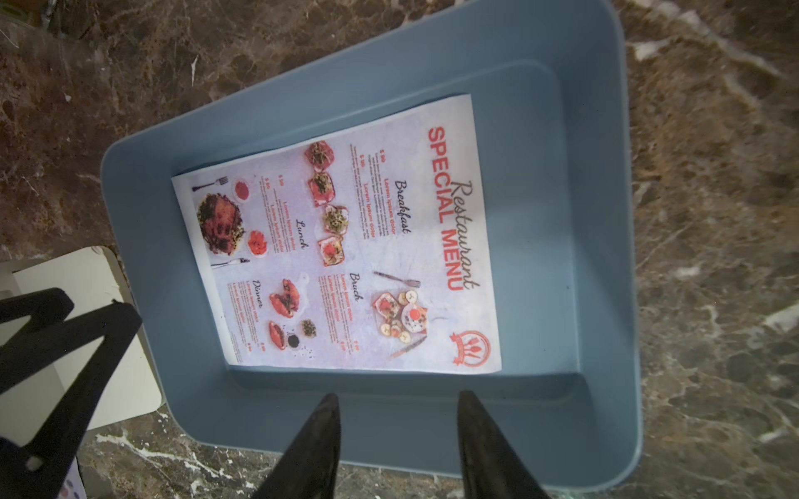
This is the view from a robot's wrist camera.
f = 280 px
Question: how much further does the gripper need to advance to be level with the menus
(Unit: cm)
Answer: About 9.5 cm.

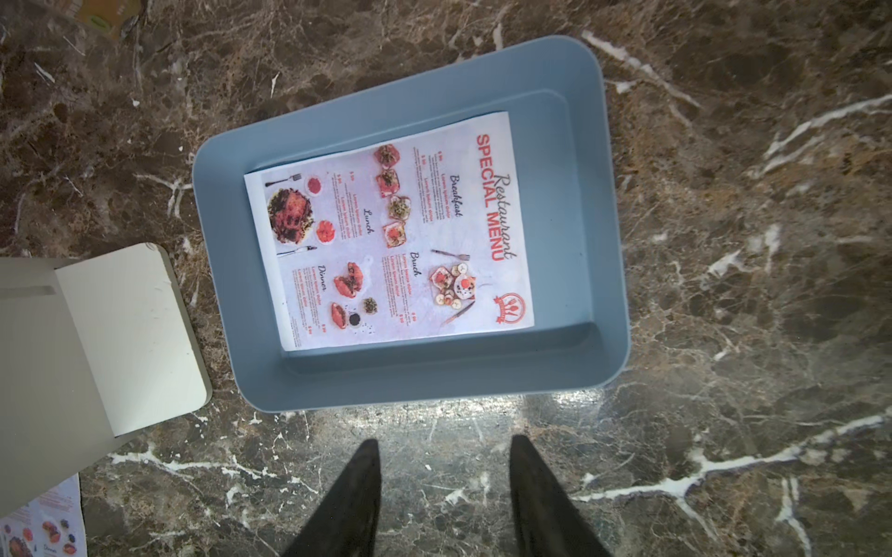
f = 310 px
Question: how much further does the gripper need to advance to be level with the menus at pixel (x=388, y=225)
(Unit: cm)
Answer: About 16.1 cm.

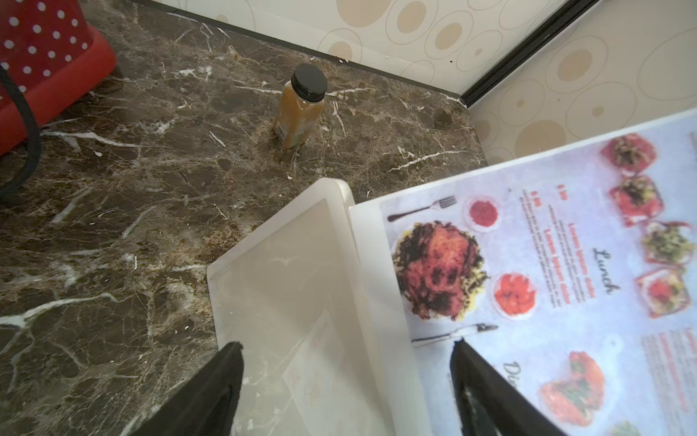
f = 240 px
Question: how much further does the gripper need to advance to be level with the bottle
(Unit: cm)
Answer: About 26.4 cm.

